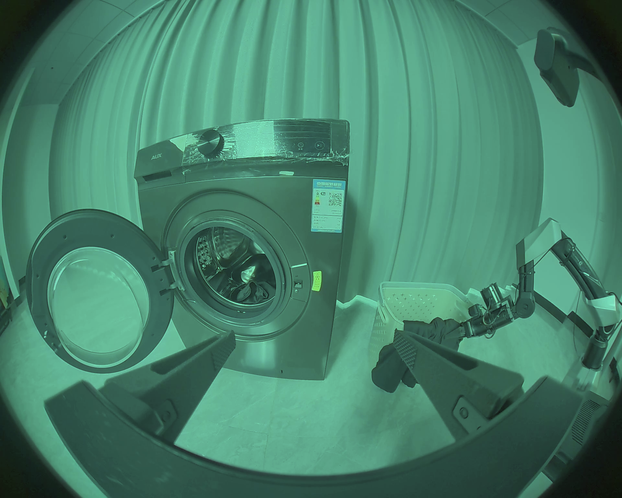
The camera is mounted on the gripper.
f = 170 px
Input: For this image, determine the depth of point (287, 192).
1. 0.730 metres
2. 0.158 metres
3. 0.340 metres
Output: 3.
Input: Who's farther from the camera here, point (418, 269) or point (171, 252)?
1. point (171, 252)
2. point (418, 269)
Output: 2.
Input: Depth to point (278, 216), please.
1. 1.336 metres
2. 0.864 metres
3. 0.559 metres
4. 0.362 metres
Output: 4.
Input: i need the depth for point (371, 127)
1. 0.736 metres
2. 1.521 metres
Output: 1.
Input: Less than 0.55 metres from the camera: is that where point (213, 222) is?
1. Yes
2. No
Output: 1.
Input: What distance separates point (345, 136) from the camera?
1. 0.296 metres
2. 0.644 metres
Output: 1.
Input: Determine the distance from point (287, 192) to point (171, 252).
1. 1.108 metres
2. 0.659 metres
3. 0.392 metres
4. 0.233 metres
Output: 3.
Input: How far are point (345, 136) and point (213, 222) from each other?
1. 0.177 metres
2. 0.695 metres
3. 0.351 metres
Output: 3.
